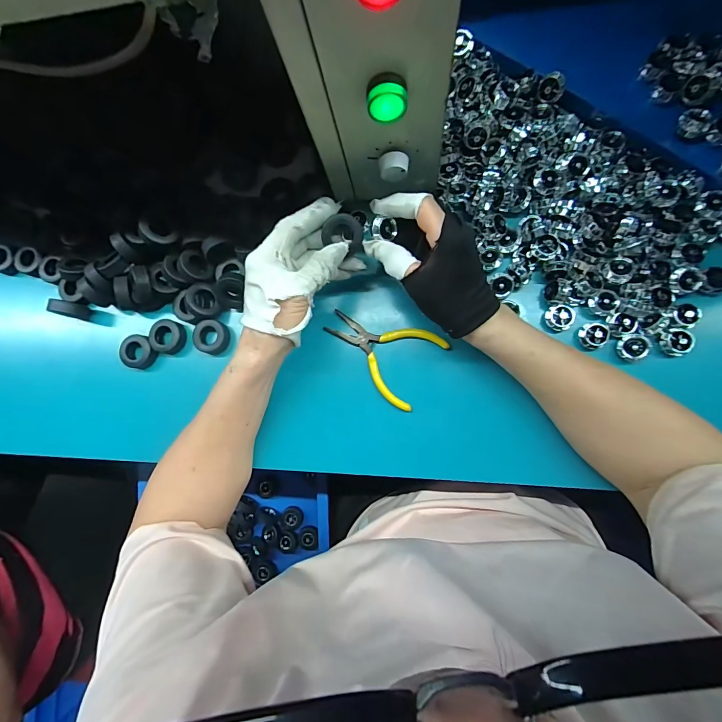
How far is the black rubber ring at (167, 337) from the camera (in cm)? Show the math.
Opposite edges: (148, 337), (186, 337)
Real span across the view ≈ 4.3 cm
Span in pixels = 186 − 148 = 38 px
Focal length ≈ 360 px
Distance = focal length × real span ÷ span in pixels = 360 × 4.3 ÷ 38 = 40.7 cm
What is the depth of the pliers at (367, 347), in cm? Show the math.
Opposite edges: (322, 328), (449, 349)
Real span across the view ≈ 13.4 cm
Span in pixels = √((449 − 322)² + (349 − 328)²) = 129 px
Distance = focal length × real span ÷ span in pixels = 360 × 13.4 ÷ 129 = 37.4 cm
